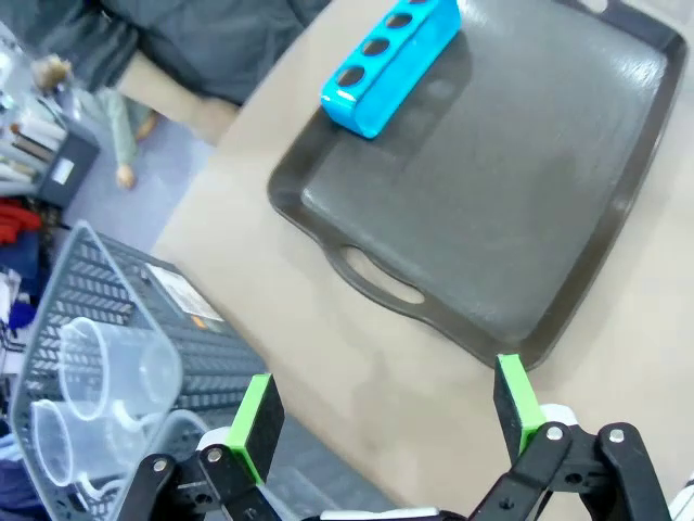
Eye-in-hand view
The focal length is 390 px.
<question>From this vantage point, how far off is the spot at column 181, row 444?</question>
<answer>about 25.3 cm</answer>
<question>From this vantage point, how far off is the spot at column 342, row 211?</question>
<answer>about 36.0 cm</answer>
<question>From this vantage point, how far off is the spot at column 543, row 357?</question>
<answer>about 24.8 cm</answer>
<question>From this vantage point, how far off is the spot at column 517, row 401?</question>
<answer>about 10.6 cm</answer>
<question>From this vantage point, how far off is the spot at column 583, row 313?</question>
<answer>about 27.1 cm</answer>
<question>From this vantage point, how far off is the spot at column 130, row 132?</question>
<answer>about 183.4 cm</answer>
